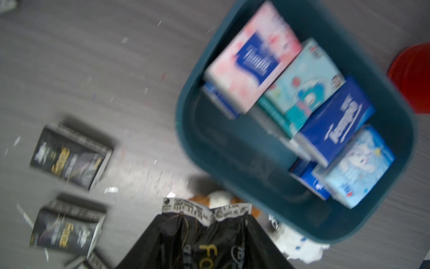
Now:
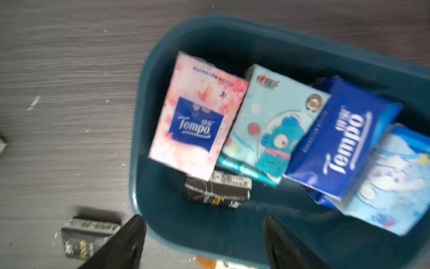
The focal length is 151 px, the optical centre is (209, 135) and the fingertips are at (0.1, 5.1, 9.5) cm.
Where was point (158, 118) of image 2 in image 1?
[229, 42]
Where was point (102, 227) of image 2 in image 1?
[93, 144]
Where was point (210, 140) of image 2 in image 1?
[263, 77]
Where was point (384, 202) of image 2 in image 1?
[351, 176]
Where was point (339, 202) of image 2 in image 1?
[324, 169]
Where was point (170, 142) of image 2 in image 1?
[233, 64]
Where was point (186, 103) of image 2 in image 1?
[258, 39]
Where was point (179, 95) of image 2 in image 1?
[256, 29]
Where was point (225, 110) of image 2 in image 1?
[282, 59]
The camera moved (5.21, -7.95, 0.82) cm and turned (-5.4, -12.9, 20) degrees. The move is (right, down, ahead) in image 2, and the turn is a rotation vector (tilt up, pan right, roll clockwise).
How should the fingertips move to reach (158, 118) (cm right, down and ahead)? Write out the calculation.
In image 1: (229, 42)
Lens distortion: small
With the camera's turn undone = (229, 42) rotated by (5.4, 12.9, -20) degrees = (227, 10)
Shift in y = 10 - 118 = -108 px
Pixels from centre = 10 - 135 = -125 px
Depth = (focal length · move down - pixels from centre · move ahead) / shift = (151 · (-7.95) - (-125) · 0.82) / (-108) = (-1200.45 - (-102.5)) / (-108) = -1097.95 / (-108) = 10.2 cm
Right of the camera ≈ -3.4 cm
Down from the camera ≈ -1.0 cm
Offset = (right, down, depth) - fingertips = (-3.4, -1.0, 10.2) - (0.1, 5.1, 9.5) = (-3.5, -6.1, 0.7) cm
If I closed now, would that point be between the fingertips? no
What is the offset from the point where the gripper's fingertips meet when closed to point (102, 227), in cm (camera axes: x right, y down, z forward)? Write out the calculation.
In image 1: (93, 144)
Lens distortion: small, but non-square pixels can throw off triangulation
Depth by eye ≈ 19.0 cm
Right of the camera ≈ -13.5 cm
Down from the camera ≈ 10.9 cm
Offset = (right, down, depth) - fingertips = (-13.5, 10.9, 19.0) - (0.1, 5.1, 9.5) = (-13.6, 5.8, 9.5) cm
If I closed now, would that point be between the fingertips? no
